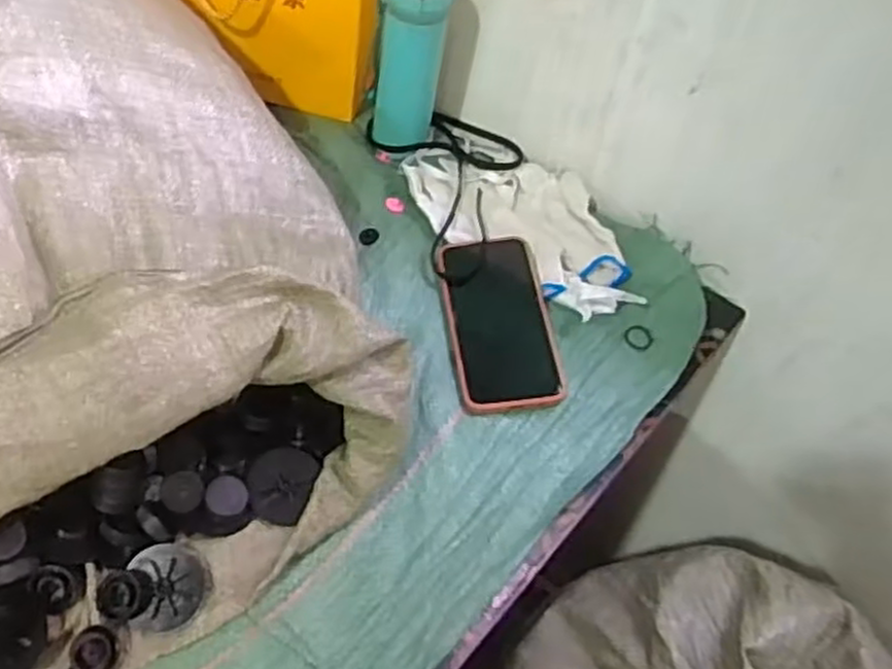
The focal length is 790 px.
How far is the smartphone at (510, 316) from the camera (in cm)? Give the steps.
Opposite edges: (483, 240), (516, 411)
True size across the view ≈ 14.2 cm
Size in pixels = √((516 − 483)² + (411 − 240)²) = 174 px
Depth = focal length × true size ÷ size in pixels = 790 × 14.2 ÷ 174 = 64.5 cm
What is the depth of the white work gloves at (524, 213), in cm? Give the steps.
Opposite edges: (400, 161), (644, 301)
True size across the view ≈ 25.6 cm
Size in pixels = √((644 − 400)² + (301 − 161)²) = 281 px
Depth = focal length × true size ÷ size in pixels = 790 × 25.6 ÷ 281 = 72.0 cm
